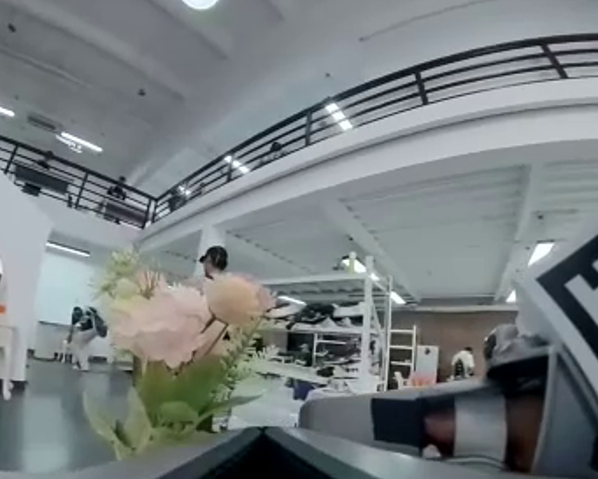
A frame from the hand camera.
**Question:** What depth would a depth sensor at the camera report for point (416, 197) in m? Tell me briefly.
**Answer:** 2.82 meters, roughly.

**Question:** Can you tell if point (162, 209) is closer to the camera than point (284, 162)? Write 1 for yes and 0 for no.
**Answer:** 0

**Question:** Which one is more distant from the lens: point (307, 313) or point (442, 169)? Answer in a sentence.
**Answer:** Point (307, 313), it's more distant.

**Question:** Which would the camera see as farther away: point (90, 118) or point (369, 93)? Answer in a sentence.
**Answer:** Point (90, 118) is farther.

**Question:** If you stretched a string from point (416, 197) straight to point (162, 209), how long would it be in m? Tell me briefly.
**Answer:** Close to 4.76 meters.

